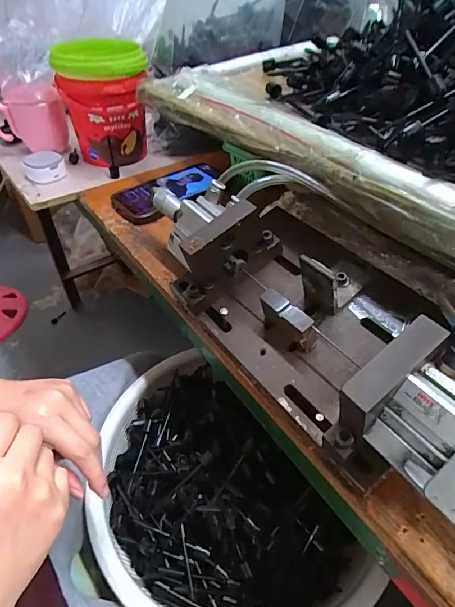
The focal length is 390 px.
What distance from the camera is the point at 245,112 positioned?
0.404 meters

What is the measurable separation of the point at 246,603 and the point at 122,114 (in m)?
0.647

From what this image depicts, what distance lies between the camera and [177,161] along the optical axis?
25.88 inches

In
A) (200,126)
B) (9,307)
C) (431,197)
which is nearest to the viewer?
(431,197)

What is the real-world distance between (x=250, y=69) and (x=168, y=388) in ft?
1.487

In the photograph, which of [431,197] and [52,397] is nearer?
[431,197]

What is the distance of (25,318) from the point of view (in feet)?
4.579

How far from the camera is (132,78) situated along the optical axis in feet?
1.802

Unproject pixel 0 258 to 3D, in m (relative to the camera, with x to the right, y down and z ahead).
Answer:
(-1.061, -0.211, 1.839)

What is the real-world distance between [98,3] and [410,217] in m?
0.690

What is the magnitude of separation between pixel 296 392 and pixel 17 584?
0.687 ft

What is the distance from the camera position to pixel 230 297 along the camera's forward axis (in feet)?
1.210

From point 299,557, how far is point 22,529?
30.1 cm

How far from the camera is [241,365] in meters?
0.333

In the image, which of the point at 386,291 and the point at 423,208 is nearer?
the point at 423,208

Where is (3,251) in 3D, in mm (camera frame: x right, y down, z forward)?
(-1044, -242, 1832)

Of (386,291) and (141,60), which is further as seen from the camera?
(141,60)

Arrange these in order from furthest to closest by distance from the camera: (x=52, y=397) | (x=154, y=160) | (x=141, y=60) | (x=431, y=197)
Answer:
1. (x=154, y=160)
2. (x=141, y=60)
3. (x=52, y=397)
4. (x=431, y=197)

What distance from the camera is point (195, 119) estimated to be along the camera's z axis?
0.447m

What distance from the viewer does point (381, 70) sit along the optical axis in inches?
13.96

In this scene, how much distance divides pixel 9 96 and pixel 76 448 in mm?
594

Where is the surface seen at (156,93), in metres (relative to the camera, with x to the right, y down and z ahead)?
(-0.088, -0.262, 0.490)

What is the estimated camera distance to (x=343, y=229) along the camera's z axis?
16.47 inches
